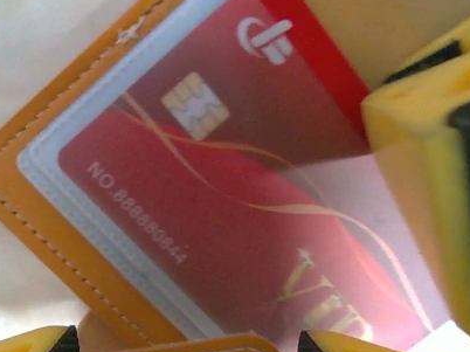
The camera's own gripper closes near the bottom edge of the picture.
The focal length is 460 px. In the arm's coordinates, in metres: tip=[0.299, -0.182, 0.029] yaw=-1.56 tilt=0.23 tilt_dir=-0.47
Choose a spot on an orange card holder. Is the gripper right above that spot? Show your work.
Orange card holder: pixel (30, 214)
Spot straight below the gripper: (189, 350)
Offset right in the picture: about -0.032 m
Offset up in the picture: about 0.027 m
Picture right, in the arm's axes = (cos(yaw), sin(yaw)) = (cos(-1.56), sin(-1.56)) = (0.011, -1.000)
Picture up, in the arm's axes = (-sin(yaw), cos(yaw)) = (1.000, 0.011)
Move = offset right * picture right + offset up * picture up = -0.032 * (0.011, -1.000) + 0.027 * (1.000, 0.011) = (0.027, 0.032) m
Goal = tip + move = (0.299, -0.182) + (0.027, 0.032) = (0.326, -0.150) m
Length of the move = sqrt(0.027^2 + 0.032^2) = 0.042 m
Lined up (within 0.02 m)? 0.042 >= 0.02, so no
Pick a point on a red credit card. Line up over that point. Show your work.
Red credit card: pixel (216, 179)
Spot straight below the gripper: (189, 350)
Offset right in the picture: about 0.005 m
Offset up in the picture: about 0.035 m
Picture right, in the arm's axes = (cos(yaw), sin(yaw)) = (cos(-1.56), sin(-1.56)) = (0.011, -1.000)
Picture up, in the arm's axes = (-sin(yaw), cos(yaw)) = (1.000, 0.011)
Move = offset right * picture right + offset up * picture up = 0.005 * (0.011, -1.000) + 0.035 * (1.000, 0.011) = (0.035, -0.005) m
Goal = tip + move = (0.299, -0.182) + (0.035, -0.005) = (0.334, -0.187) m
Length of the move = sqrt(0.035^2 + (-0.005)^2) = 0.035 m
Already lined up (within 0.02 m)? 0.035 >= 0.02, so no
